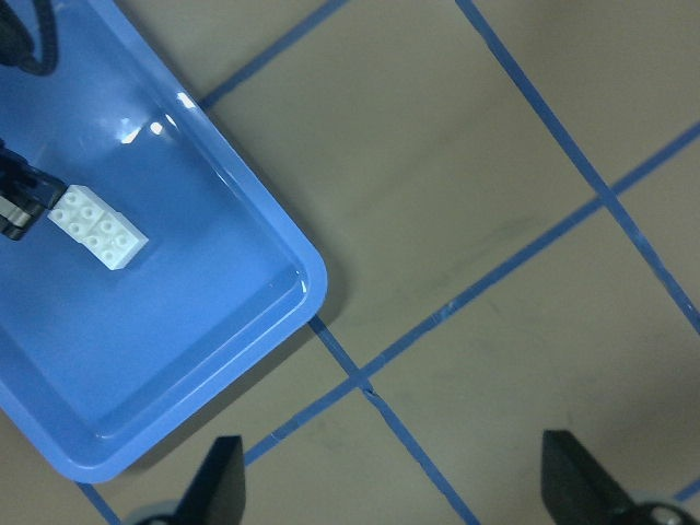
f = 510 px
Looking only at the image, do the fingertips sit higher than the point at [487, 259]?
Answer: no
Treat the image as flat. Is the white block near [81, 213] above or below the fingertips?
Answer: above
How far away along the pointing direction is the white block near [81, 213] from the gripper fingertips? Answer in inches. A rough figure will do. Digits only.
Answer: 9
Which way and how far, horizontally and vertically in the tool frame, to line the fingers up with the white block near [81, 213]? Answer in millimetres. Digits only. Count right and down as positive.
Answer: -214, -69
